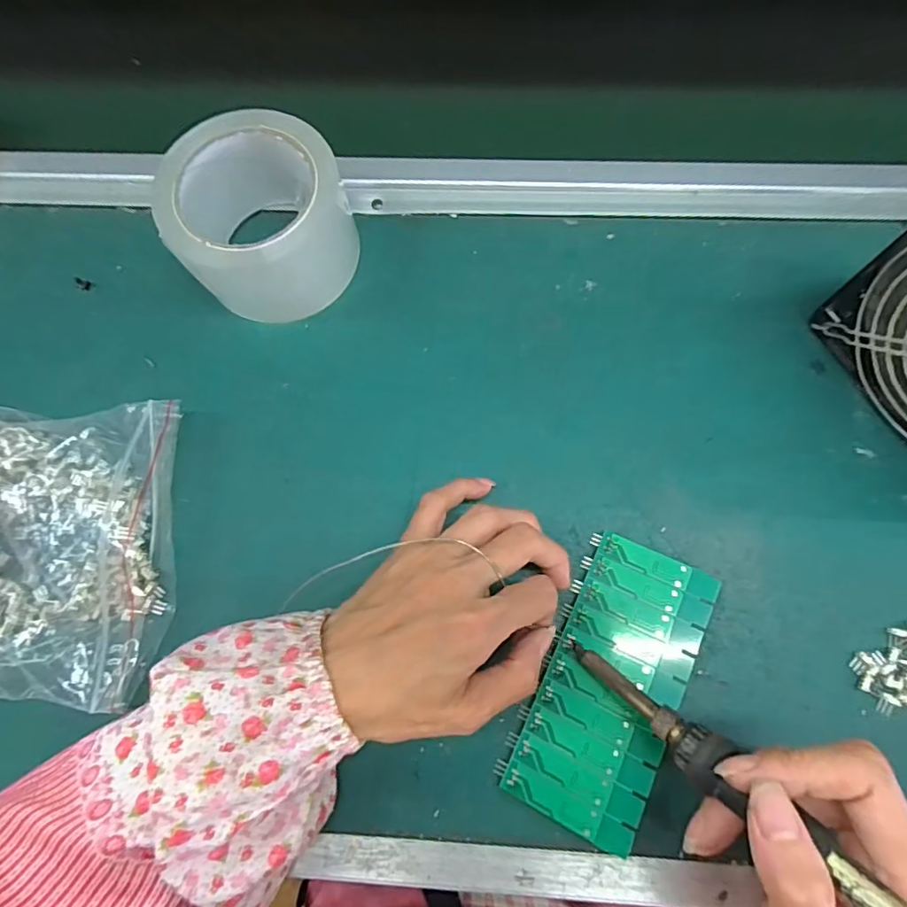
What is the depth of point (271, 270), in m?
0.28
